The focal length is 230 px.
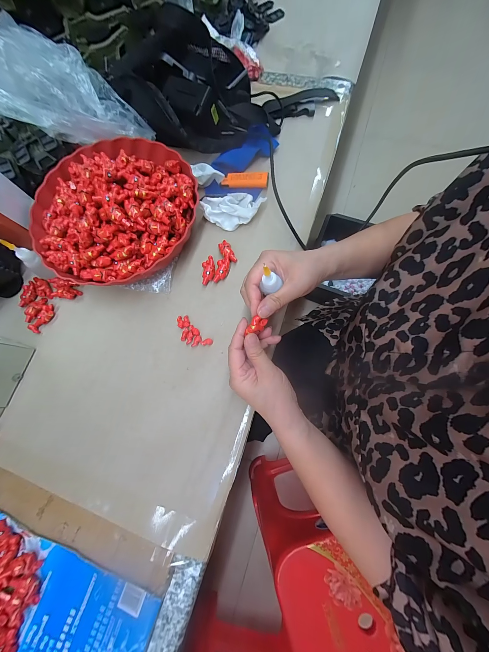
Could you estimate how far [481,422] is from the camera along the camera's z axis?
0.448 feet

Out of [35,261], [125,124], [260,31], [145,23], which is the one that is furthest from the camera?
[260,31]

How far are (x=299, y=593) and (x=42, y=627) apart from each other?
42.5 cm

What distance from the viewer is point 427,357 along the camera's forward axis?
186 millimetres

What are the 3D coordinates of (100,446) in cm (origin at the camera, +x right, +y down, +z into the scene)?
(-18.4, 15.4, 29.4)

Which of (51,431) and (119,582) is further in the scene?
(51,431)

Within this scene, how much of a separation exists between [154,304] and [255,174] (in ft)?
0.863

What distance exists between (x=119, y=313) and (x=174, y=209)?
17.4cm

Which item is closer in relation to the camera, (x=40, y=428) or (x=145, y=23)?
(x=40, y=428)

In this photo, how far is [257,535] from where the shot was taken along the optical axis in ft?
2.892

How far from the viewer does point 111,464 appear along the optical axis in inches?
11.33

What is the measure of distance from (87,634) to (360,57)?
4.284 ft

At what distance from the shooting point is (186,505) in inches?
10.91

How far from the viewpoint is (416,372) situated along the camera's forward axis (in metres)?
0.188

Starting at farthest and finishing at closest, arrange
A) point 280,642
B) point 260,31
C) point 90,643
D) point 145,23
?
1. point 280,642
2. point 260,31
3. point 145,23
4. point 90,643

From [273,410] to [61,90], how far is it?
1.675 feet

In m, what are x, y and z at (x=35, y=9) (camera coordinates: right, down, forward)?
(-0.382, -0.579, 0.423)

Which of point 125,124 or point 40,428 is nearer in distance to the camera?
point 40,428

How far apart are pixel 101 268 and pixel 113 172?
132mm

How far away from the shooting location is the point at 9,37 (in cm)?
28.4

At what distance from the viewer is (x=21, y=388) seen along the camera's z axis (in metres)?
0.332

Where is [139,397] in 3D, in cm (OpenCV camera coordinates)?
(-14.2, 9.7, 31.1)

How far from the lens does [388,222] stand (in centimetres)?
32.2
